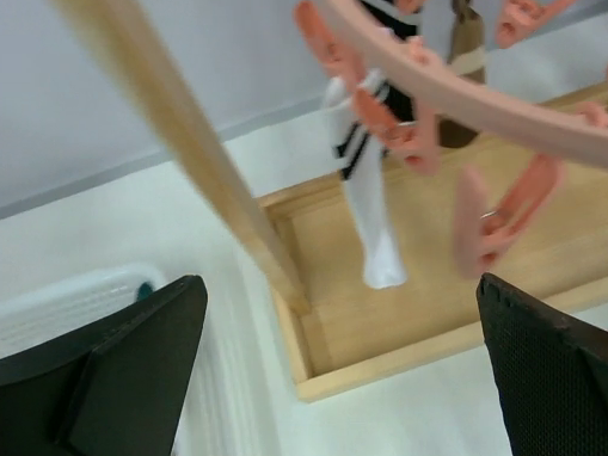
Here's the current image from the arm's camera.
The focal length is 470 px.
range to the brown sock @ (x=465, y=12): 447 mm
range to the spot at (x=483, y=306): 143 mm
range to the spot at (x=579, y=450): 82 mm
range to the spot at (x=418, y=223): 560 mm
